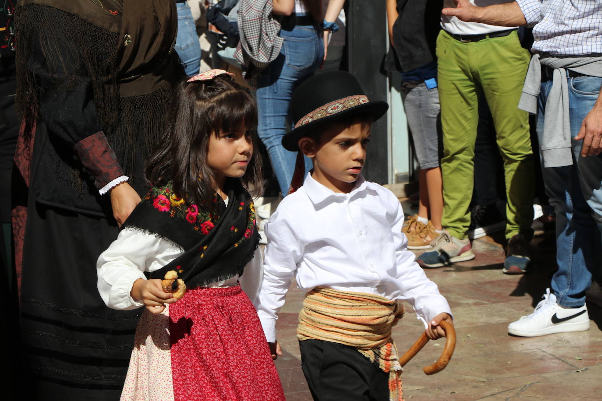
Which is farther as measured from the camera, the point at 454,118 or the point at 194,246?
the point at 454,118

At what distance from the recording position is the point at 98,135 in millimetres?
5297

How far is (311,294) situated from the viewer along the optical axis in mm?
5324

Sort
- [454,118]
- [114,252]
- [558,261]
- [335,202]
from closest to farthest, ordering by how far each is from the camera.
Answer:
1. [114,252]
2. [335,202]
3. [558,261]
4. [454,118]

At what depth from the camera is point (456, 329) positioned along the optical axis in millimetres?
8687

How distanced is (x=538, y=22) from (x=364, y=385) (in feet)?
11.0

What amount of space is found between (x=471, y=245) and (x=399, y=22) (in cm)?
194

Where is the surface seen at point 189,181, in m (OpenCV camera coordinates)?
(-0.36, -0.06, 4.74)

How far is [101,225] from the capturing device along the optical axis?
5648 mm

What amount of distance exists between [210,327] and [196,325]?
5 cm

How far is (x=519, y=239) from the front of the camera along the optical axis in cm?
1091

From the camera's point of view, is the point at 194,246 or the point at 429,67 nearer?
the point at 194,246

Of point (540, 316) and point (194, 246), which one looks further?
point (540, 316)

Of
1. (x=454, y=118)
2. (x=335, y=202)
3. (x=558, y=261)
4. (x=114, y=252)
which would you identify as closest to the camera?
(x=114, y=252)

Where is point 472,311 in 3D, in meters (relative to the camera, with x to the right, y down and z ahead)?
(1.07, 0.69, 9.31)

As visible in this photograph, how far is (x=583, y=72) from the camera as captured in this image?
748cm

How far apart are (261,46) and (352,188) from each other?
5521 mm

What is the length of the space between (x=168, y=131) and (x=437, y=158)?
6875 millimetres

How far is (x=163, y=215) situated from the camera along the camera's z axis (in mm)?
4629

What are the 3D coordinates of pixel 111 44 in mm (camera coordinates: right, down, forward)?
(-694, -572, 5465)

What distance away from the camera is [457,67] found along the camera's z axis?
10562 mm

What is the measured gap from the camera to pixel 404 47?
37.7ft

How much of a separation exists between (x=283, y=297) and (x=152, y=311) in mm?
1258
